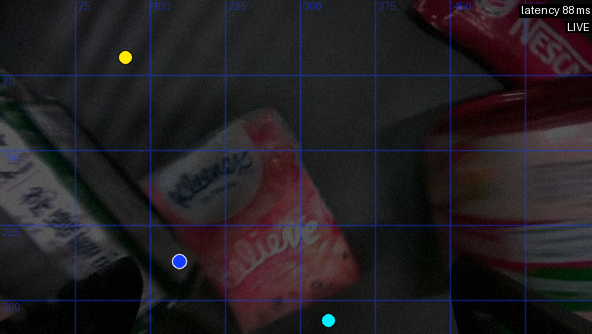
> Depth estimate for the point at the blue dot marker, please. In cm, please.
12.3
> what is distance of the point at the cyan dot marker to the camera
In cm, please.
14.7
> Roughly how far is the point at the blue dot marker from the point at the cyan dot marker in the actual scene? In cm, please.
7.8
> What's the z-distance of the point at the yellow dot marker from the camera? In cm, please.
11.8
